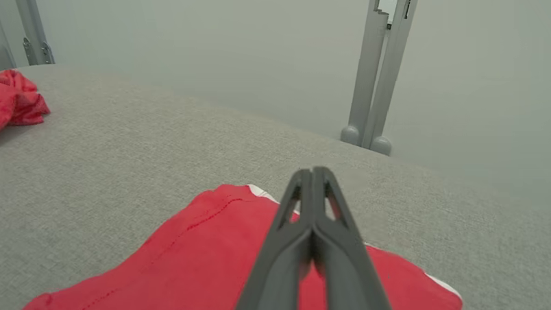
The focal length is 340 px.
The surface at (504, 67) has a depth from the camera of 50.7 centimeters.
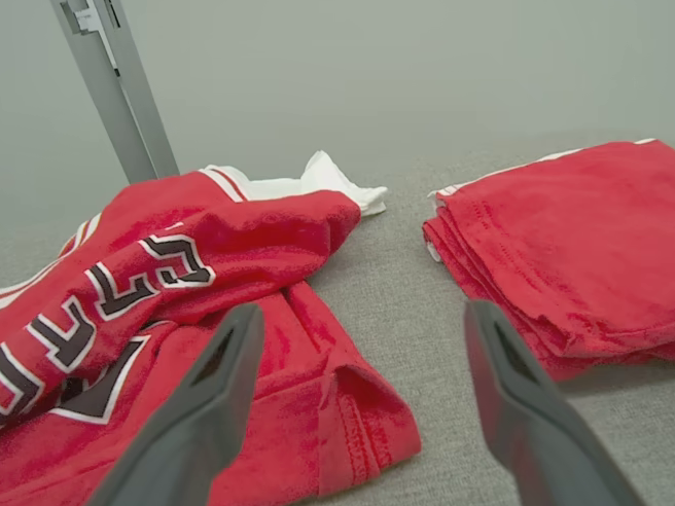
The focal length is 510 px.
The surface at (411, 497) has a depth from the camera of 17.6 centimeters.
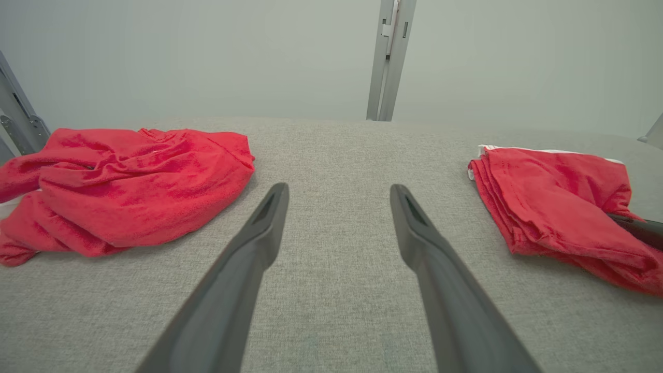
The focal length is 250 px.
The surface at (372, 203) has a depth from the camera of 25.2 centimeters.
